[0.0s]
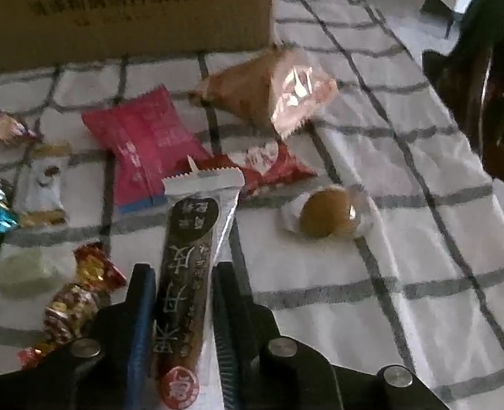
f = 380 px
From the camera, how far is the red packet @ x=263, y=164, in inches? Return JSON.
{"answer_in": 7.3}

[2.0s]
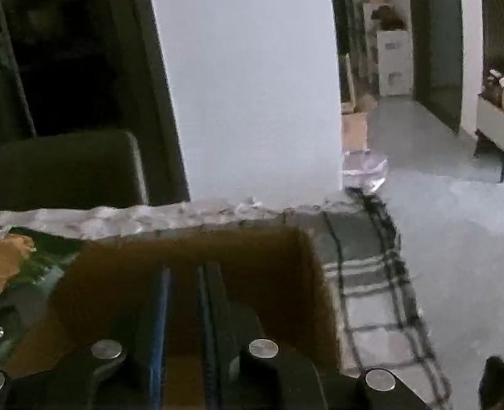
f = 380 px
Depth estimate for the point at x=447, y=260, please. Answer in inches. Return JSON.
{"answer_in": 57.0}

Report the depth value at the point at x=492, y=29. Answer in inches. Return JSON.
{"answer_in": 70.3}

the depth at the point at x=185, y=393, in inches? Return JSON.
{"answer_in": 11.8}

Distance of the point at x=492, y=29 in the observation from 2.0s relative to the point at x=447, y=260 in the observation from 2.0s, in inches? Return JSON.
{"answer_in": 55.8}

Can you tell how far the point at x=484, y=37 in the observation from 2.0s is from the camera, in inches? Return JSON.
{"answer_in": 71.6}

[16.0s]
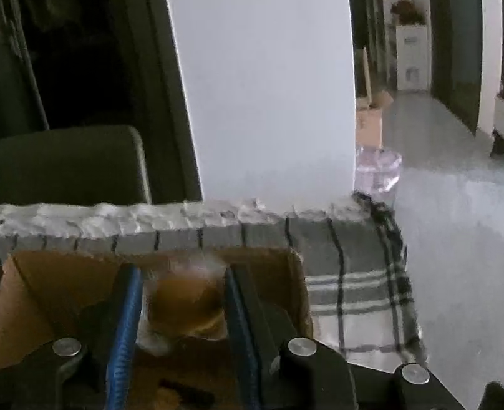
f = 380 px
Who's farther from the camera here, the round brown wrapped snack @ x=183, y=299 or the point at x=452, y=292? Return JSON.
{"answer": "point at x=452, y=292"}

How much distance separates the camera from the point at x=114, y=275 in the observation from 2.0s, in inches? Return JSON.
{"answer_in": 11.6}

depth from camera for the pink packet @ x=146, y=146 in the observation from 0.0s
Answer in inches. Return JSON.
{"answer_in": 7.2}

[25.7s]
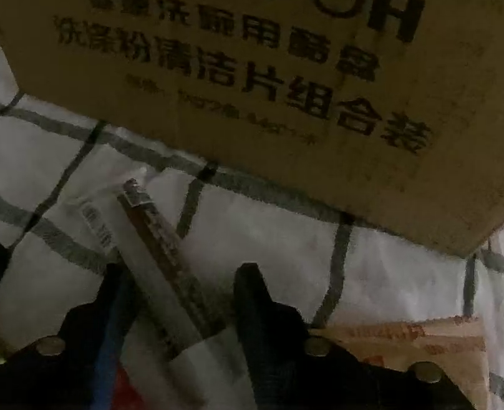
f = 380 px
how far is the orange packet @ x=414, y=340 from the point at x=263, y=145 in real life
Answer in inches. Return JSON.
{"answer_in": 3.3}

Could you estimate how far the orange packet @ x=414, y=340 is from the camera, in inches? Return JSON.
{"answer_in": 4.4}

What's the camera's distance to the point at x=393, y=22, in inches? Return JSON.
{"answer_in": 3.0}

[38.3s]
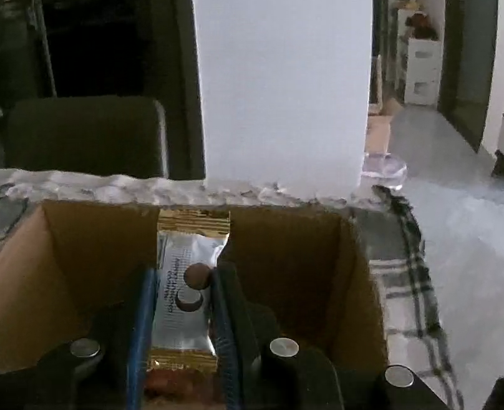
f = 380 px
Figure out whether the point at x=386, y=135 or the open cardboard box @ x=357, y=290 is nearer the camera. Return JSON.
{"answer": "open cardboard box @ x=357, y=290"}

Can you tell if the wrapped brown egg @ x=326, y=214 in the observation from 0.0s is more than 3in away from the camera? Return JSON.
{"answer": true}

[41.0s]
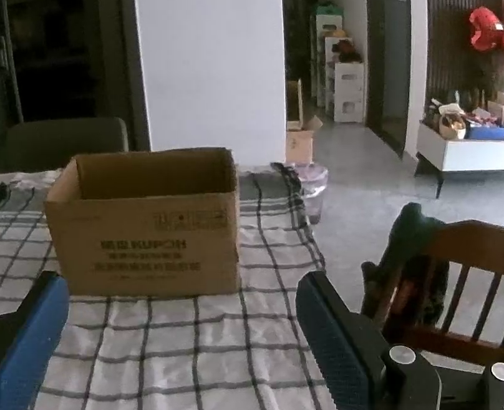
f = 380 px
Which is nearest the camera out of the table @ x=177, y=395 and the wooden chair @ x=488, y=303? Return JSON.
{"answer": "table"}

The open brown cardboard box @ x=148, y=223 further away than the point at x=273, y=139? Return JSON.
{"answer": false}

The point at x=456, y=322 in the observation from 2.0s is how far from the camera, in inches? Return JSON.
{"answer_in": 46.8}

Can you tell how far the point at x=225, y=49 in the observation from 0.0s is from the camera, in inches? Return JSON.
{"answer_in": 10.9}

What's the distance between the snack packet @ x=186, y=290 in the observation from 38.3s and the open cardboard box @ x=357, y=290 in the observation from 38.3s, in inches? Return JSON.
{"answer_in": 5.4}

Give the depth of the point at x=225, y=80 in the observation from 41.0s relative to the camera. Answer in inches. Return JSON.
{"answer_in": 59.9}

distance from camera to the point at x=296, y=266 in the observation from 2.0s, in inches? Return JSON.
{"answer_in": 11.5}

